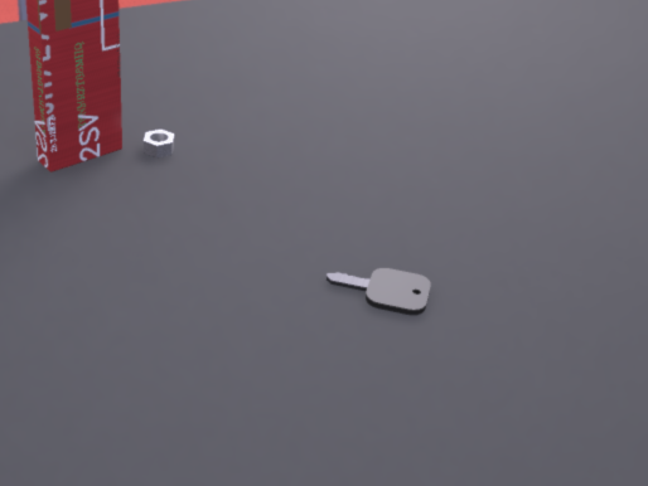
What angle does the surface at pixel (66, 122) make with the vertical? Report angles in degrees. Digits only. 0
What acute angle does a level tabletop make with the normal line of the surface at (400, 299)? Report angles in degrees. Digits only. 90
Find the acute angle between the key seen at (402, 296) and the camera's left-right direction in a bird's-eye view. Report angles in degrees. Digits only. 13
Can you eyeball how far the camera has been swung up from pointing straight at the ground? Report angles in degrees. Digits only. 55
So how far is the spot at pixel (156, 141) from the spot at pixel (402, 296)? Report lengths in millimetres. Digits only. 185
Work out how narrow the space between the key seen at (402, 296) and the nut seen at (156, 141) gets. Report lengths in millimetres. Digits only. 137
